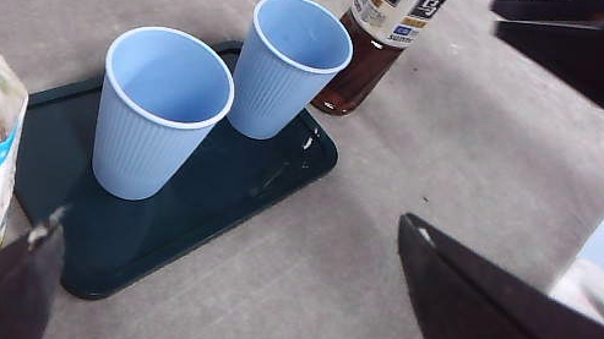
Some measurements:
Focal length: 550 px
The axial distance from the jaws to the dark tray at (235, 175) is 30 centimetres.
